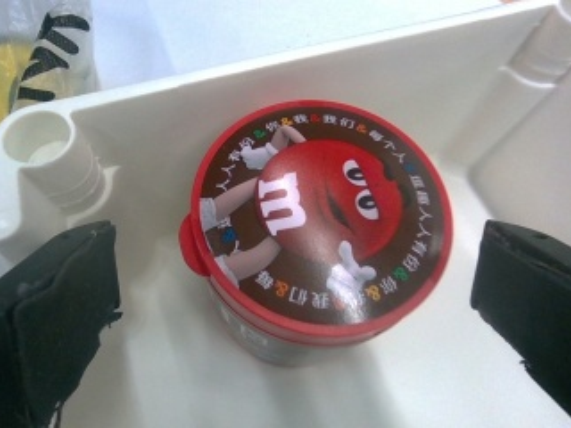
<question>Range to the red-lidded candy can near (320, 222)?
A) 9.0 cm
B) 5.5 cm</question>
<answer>A) 9.0 cm</answer>
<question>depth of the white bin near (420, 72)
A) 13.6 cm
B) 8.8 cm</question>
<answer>A) 13.6 cm</answer>
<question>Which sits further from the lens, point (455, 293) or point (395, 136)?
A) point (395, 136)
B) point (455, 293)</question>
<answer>B) point (455, 293)</answer>
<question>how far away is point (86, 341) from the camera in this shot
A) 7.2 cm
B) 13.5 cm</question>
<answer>A) 7.2 cm</answer>
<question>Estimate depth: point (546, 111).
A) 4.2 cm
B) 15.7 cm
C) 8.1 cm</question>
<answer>B) 15.7 cm</answer>
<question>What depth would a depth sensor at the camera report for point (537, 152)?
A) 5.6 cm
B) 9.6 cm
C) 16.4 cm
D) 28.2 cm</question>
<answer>C) 16.4 cm</answer>
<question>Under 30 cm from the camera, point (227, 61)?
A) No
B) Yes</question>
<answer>B) Yes</answer>
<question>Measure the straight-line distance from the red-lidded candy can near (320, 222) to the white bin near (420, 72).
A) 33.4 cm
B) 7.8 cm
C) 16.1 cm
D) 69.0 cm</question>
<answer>B) 7.8 cm</answer>
